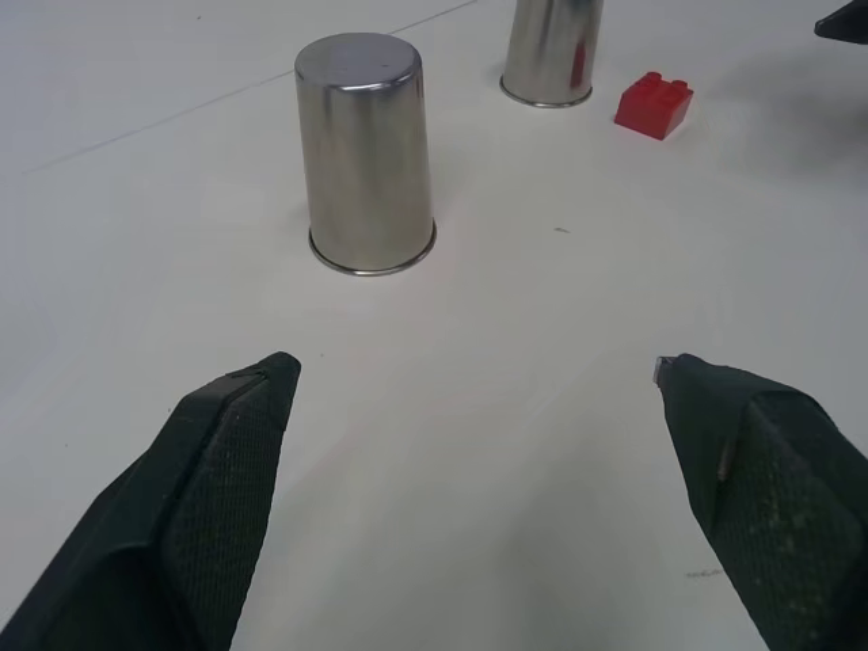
Camera distance of the small red block? Answer in inches.
11.6
How wide does the hand have to open to take the small red block? Answer in inches.
1.5
